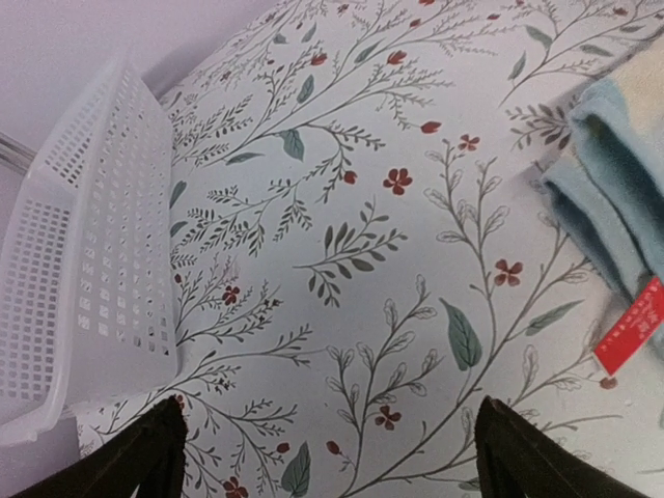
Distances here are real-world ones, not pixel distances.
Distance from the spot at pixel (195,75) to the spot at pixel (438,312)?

0.398 m

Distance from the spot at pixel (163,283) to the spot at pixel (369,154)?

0.169 m

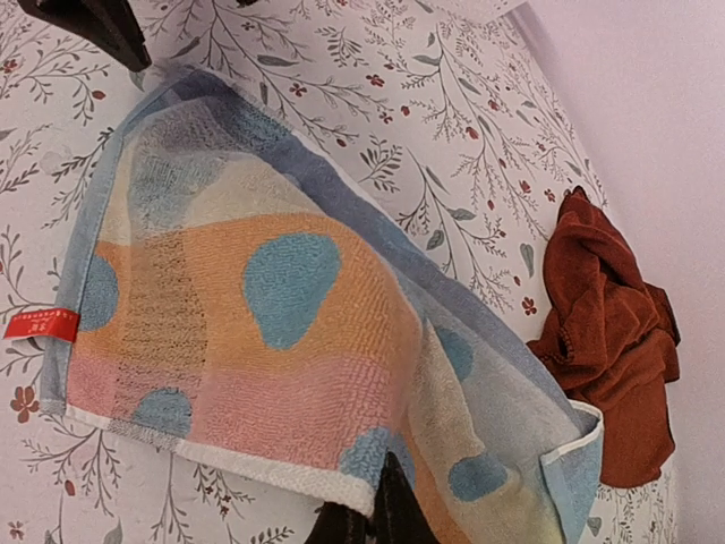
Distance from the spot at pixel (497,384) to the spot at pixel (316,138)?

0.208 m

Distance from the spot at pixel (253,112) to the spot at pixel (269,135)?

0.023 m

